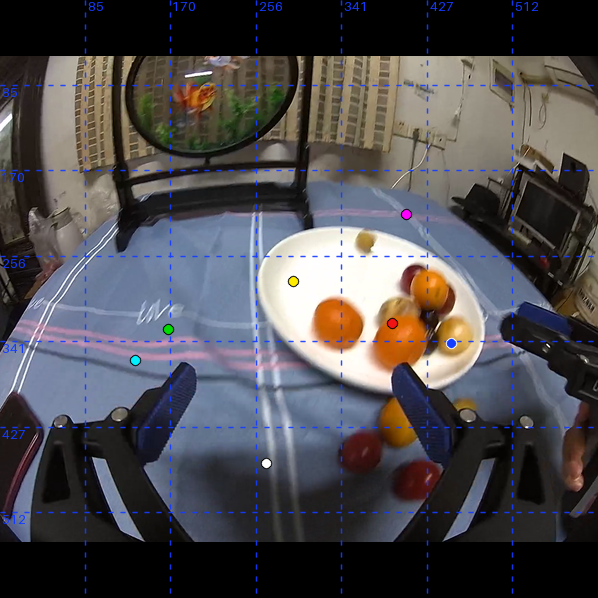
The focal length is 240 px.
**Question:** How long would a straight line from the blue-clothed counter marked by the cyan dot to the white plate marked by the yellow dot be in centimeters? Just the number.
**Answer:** 18.8

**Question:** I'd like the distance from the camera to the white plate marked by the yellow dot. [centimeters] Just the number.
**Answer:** 27.4

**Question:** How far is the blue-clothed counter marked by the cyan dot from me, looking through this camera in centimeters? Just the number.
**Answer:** 18.5

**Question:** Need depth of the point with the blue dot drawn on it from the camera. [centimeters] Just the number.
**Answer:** 19.1

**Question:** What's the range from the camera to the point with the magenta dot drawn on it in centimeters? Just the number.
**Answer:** 46.4

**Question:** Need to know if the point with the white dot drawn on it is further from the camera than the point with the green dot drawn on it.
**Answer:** no

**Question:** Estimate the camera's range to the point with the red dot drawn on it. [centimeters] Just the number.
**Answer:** 18.2

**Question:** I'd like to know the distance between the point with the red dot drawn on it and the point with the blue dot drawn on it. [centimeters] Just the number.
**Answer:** 7.1

